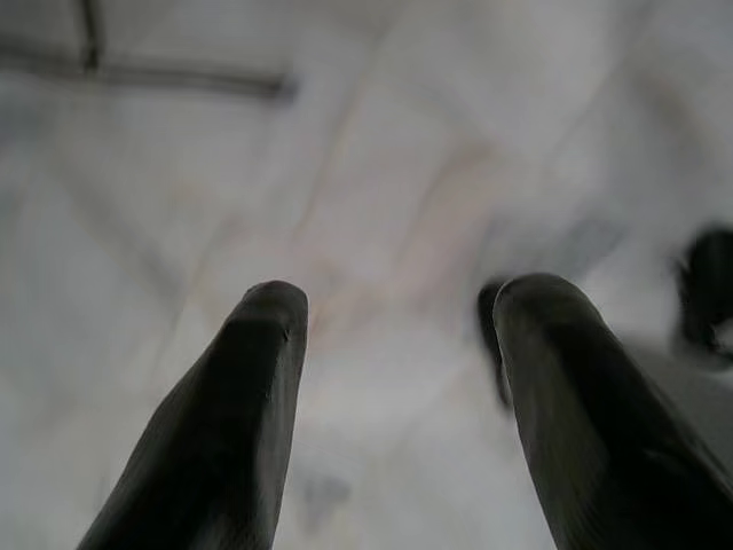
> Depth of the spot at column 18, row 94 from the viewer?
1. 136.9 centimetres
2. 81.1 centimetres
2
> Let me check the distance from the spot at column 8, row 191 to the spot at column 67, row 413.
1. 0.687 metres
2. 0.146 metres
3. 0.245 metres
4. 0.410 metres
4
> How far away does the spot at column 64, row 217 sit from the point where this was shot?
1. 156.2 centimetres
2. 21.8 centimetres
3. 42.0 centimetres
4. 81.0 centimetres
4
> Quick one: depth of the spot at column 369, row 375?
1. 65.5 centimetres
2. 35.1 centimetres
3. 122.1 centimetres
1
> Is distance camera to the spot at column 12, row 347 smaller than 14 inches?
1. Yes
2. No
2
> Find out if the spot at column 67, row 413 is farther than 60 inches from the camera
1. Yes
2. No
2
